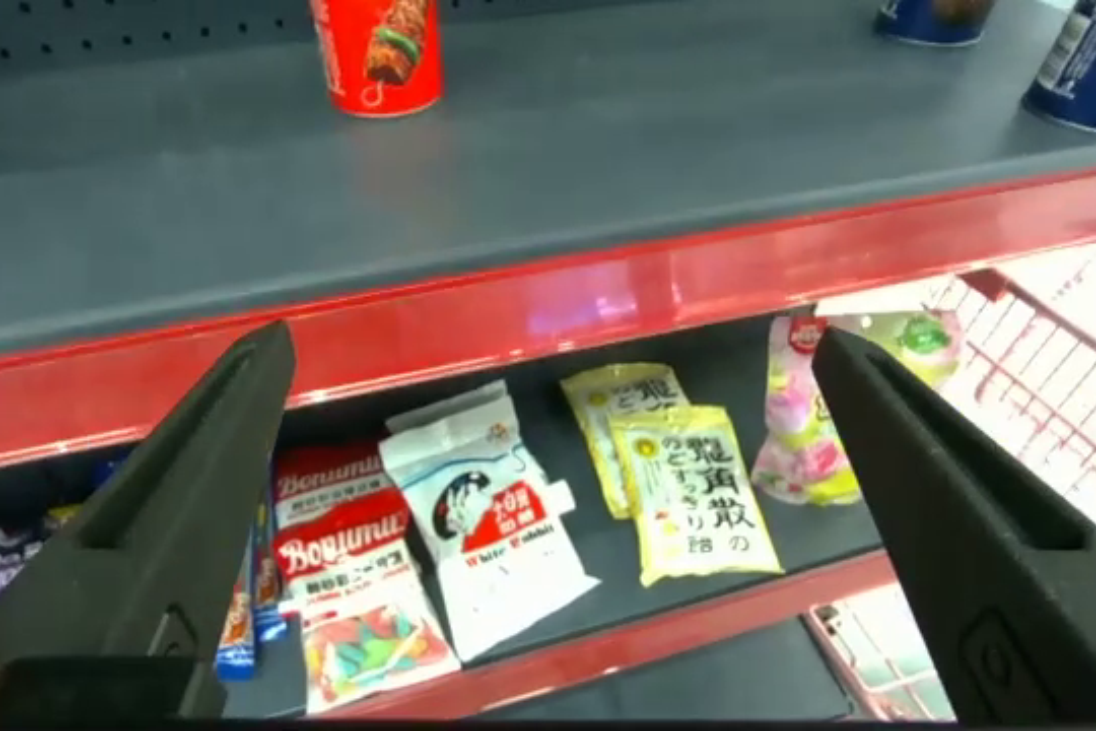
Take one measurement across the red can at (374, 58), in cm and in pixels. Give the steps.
Real size ≈ 6.3 cm
Edge pixels: (323, 58), (439, 58)
Size in pixels = 439 − 323 = 116 px
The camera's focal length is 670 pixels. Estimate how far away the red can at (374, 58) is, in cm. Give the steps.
Distance = focal length × real size ÷ size in pixels = 670 × 6.3 ÷ 116 = 36.4 cm
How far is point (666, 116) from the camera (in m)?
0.360
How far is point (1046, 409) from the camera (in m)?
0.583
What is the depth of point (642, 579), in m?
0.609
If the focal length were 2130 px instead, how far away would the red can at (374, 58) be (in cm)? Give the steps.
Distance = focal length × real size ÷ size in pixels = 2130 × 6.3 ÷ 116 = 115.7 cm
